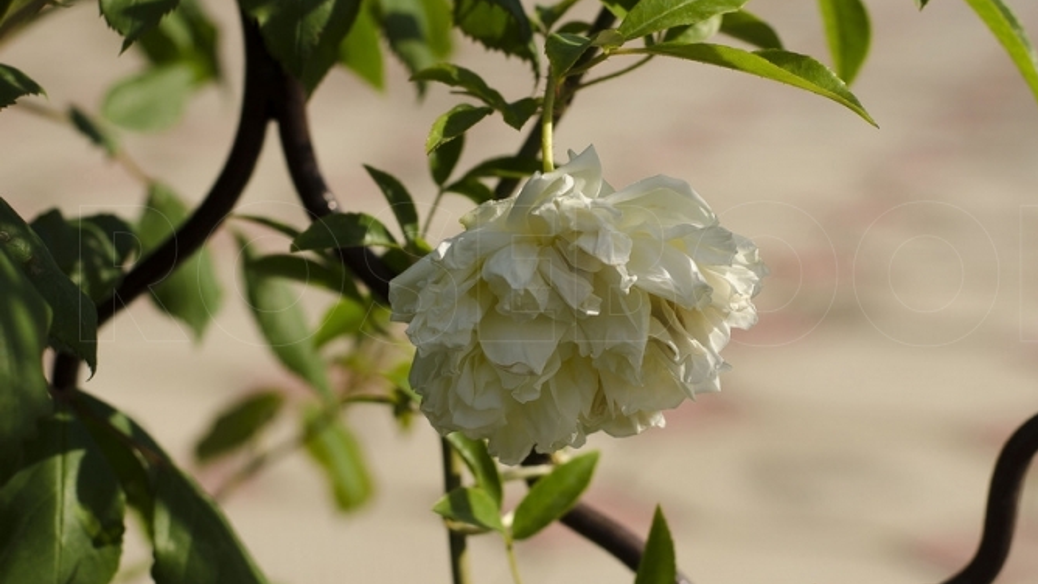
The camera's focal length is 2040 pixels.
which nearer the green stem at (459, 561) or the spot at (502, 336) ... the spot at (502, 336)
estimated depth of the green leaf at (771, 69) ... 0.294 m
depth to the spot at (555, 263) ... 0.296 m
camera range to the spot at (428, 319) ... 0.298 m
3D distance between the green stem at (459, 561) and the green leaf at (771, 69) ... 0.137 m
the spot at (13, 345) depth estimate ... 0.277 m
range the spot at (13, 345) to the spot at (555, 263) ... 0.077 m
